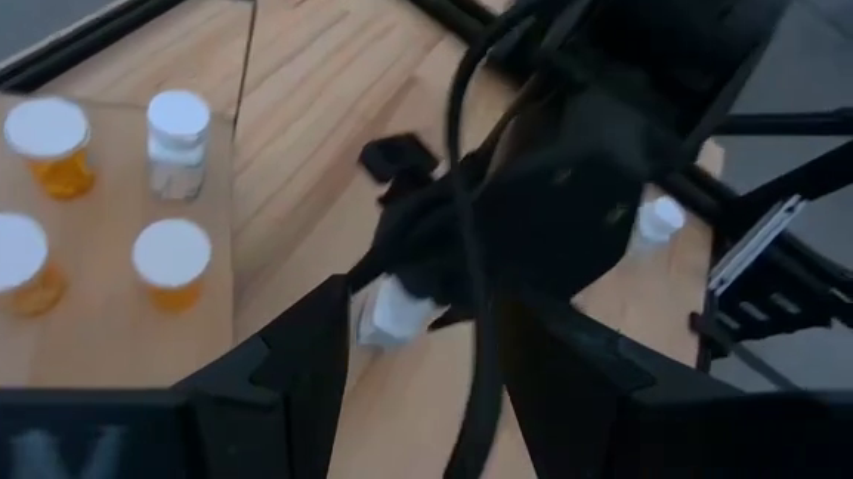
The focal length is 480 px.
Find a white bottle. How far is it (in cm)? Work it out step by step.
Pixel: (178, 111)
Edge pixels: (148, 144), (204, 144)
Size in the image = 204 − 148 = 56 px
Real size ≈ 3.7 cm
Depth = focal length × real size ÷ size in the image = 480 × 3.7 ÷ 56 = 31.7 cm
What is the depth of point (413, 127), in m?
0.570
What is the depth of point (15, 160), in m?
0.352
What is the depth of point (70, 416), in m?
0.033
